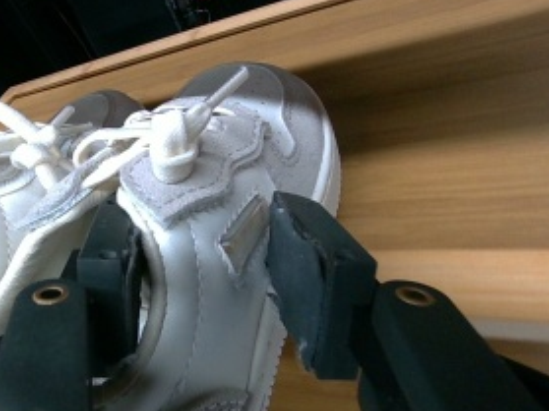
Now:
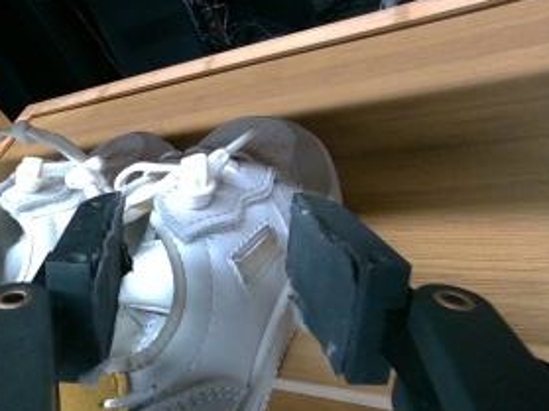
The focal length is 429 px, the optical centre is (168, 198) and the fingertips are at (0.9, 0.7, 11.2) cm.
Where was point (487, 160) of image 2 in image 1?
[476, 94]
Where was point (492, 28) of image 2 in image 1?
out of view
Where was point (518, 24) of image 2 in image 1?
out of view
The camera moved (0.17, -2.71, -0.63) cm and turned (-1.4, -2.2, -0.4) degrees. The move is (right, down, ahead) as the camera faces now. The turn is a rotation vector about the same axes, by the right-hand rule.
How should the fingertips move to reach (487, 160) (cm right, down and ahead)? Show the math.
Same point in image 1: (476, 94)
Lens distortion: small
With the camera's turn undone = (476, 94) rotated by (1.4, 2.2, 0.4) degrees = (505, 82)
Shift in y = 82 - 160 = -78 px
Pixels from centre = 82 - 198 = -116 px
Depth = (focal length * move down - pixels from centre * move ahead) / shift = (429 * (-2.71) - (-116) * (-0.63)) / (-78) = (-1162.59 - 73.08) / (-78) = -1235.67 / (-78) = 15.8 cm
Right of the camera: about 11.9 cm
Down from the camera: about -1.4 cm
From the fingertips = (right, down, depth) - fingertips = (11.9, -1.4, 15.8) - (0.9, 0.7, 11.2) = (11.0, -2.1, 4.6) cm
Would closing now pinch that exact spot? no
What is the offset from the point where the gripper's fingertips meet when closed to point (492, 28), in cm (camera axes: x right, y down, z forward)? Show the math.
Same point in image 1: out of view, so can't triangulate
Estimated depth: about 20.5 cm
Right of the camera: about 15.7 cm
Down from the camera: about -8.2 cm
From the fingertips = (right, down, depth) - fingertips = (15.7, -8.2, 20.5) - (0.9, 0.7, 11.2) = (14.8, -8.9, 9.3) cm
Would closing now pinch that exact spot? no
